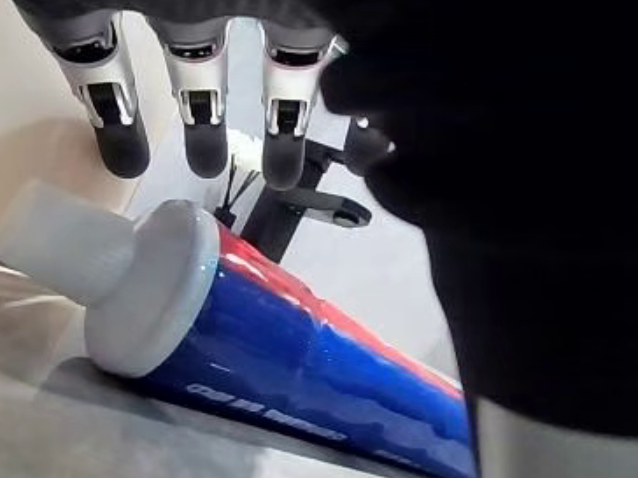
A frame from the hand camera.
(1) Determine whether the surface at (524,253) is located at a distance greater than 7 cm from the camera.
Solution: No
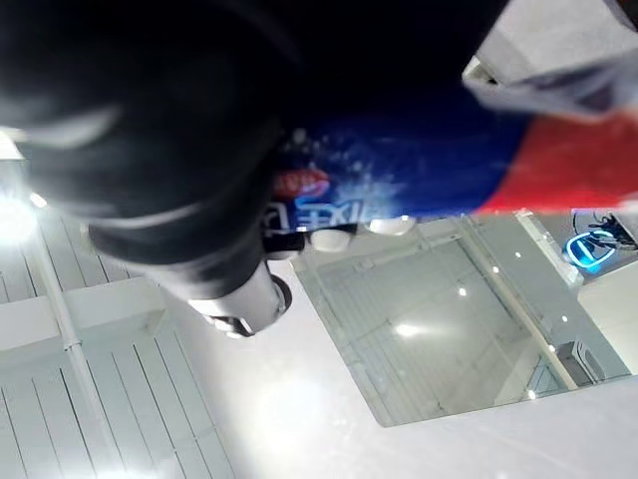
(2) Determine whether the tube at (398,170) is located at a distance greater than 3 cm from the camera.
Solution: Yes
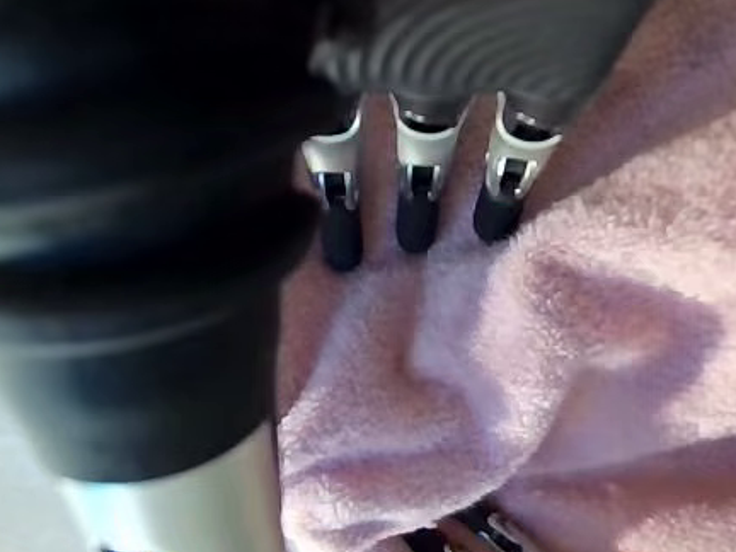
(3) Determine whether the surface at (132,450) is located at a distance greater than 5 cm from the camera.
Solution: Yes
